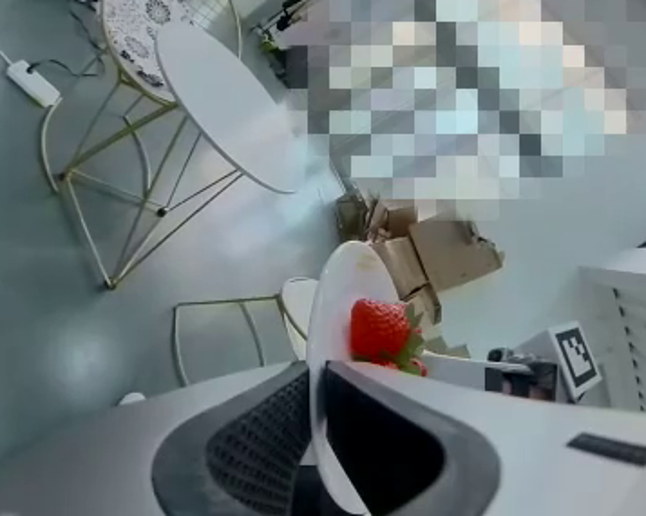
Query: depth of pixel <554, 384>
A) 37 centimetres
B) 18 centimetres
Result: B)
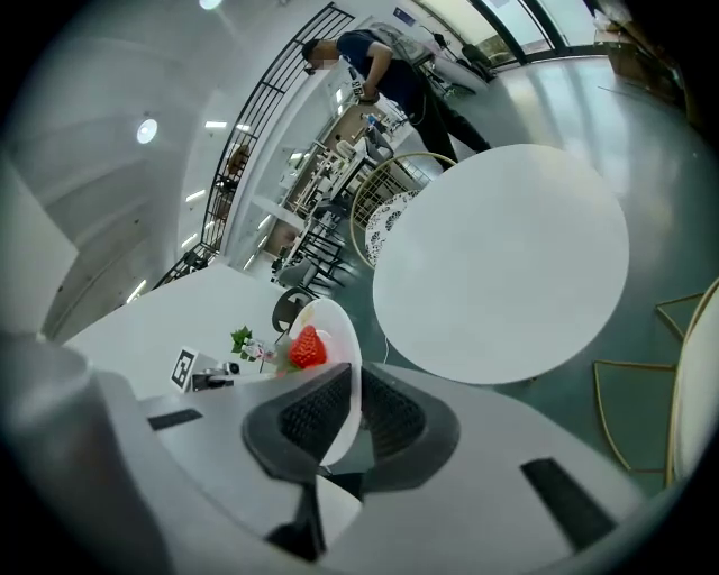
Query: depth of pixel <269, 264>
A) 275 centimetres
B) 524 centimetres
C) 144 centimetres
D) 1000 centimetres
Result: B)
